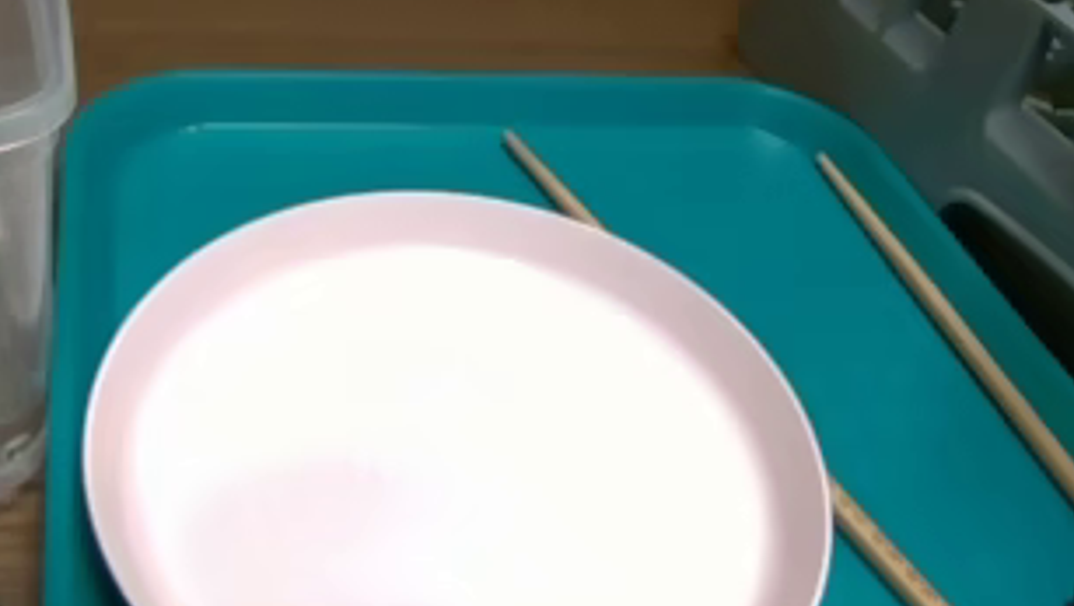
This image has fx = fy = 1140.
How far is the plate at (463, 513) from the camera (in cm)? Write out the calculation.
Physical span ≈ 18.0 cm
Edges: (89, 492), (827, 492)
Span in pixels = 827 - 89 = 738 px
Distance = focal length × physical span / span in pixels = 1140 × 18.0 / 738 = 27.8 cm
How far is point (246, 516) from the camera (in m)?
0.272
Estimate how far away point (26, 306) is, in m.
0.254
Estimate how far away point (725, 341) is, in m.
0.329
